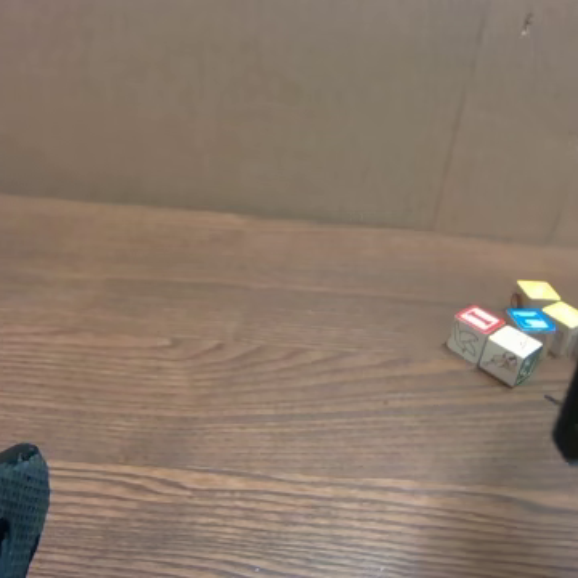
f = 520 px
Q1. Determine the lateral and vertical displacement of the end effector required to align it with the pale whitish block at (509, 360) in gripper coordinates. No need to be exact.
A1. Shift 0.14 m to the right and 0.14 m down.

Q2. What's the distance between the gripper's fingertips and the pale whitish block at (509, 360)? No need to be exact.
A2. It measures 0.32 m.

